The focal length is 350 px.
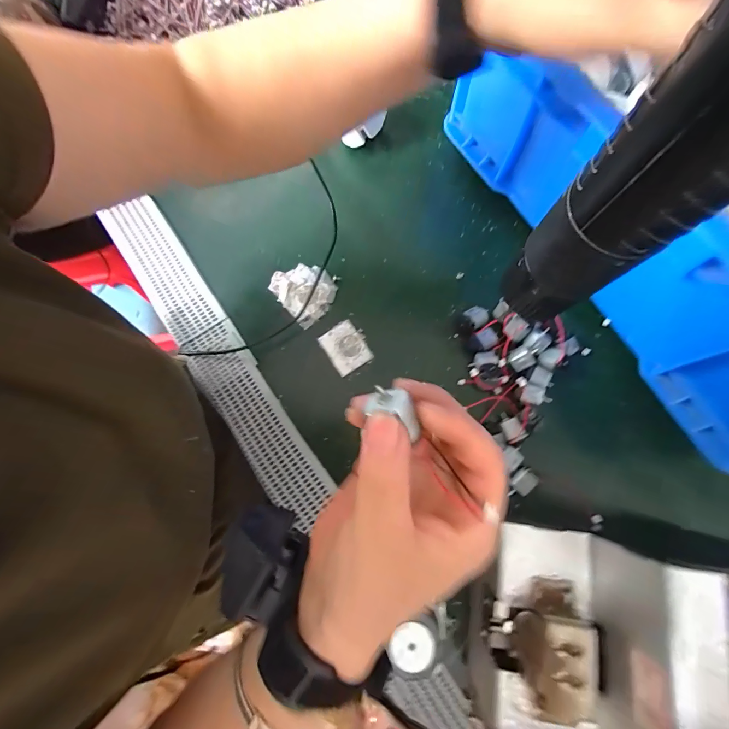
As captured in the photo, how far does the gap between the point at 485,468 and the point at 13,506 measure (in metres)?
0.198

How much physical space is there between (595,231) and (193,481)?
260 mm

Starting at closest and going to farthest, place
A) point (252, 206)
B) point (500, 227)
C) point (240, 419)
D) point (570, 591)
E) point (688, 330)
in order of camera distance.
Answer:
point (570, 591) → point (688, 330) → point (240, 419) → point (500, 227) → point (252, 206)

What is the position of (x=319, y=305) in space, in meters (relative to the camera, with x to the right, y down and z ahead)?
(-0.044, -0.058, 0.353)

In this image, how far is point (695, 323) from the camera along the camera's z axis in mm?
242

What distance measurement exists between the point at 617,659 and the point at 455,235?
1.144ft

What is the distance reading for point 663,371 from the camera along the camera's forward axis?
0.914 ft

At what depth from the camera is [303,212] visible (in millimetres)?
514

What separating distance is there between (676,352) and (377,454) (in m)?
0.268

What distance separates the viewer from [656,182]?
84 millimetres

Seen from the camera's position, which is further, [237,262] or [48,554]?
[237,262]

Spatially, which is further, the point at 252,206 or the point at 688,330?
the point at 252,206

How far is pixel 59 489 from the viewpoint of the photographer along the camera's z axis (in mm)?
166

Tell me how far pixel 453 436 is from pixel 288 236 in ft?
1.581

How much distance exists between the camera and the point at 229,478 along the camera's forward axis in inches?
14.07

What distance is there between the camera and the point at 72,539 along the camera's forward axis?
16.7cm

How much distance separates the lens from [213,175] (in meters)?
0.252

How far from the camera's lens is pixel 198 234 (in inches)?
21.23

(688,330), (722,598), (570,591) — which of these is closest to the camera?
(722,598)

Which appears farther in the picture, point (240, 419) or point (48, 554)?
point (240, 419)

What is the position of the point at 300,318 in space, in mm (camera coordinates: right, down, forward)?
(-63, -45, 352)

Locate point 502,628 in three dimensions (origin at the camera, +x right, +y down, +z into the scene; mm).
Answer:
(88, 168, 226)

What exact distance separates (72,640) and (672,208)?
27.4 cm
